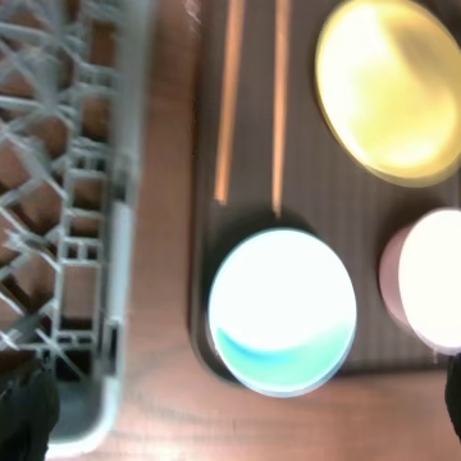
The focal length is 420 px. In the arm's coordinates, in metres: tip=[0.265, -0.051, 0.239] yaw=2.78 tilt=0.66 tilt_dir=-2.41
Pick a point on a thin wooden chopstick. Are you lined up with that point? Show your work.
Thin wooden chopstick: pixel (232, 55)
Spot straight below the gripper: (136, 309)
Error right in the picture ≈ 0.072 m
Error up in the picture ≈ 0.222 m
Picture right, in the arm's axes = (cos(yaw), sin(yaw)) = (cos(2.78), sin(2.78)) = (-0.935, 0.354)
Picture up, in the arm's axes = (-sin(yaw), cos(yaw)) = (-0.354, -0.935)
Move = error right · picture right + error up · picture up = 0.072 · (-0.935, 0.354) + 0.222 · (-0.354, -0.935) = (-0.146, -0.182) m
New position = tip + move = (0.265, -0.051) + (-0.146, -0.182) = (0.119, -0.233) m
Distance to move = √((-0.146)² + (-0.182)²) = 0.233 m
Lined up (within 0.02 m)? 0.233 ≥ 0.02, so no
